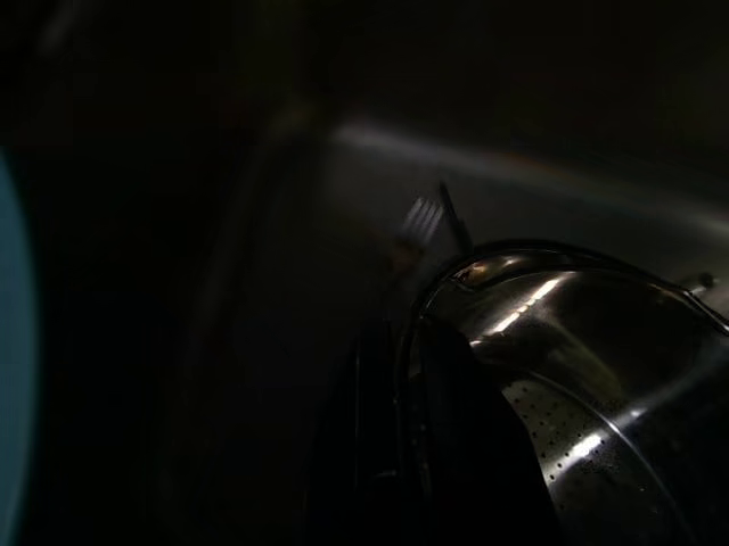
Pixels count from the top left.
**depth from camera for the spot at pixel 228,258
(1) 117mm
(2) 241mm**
(2)

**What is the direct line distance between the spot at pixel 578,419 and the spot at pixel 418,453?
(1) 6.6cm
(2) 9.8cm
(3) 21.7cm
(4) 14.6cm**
(2)

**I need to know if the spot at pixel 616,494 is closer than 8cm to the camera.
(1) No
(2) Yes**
(1)

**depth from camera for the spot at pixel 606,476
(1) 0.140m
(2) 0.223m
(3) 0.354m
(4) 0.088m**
(1)

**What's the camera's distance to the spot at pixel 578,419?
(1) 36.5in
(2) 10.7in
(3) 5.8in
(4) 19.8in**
(3)

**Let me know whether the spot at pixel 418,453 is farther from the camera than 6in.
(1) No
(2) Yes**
(1)

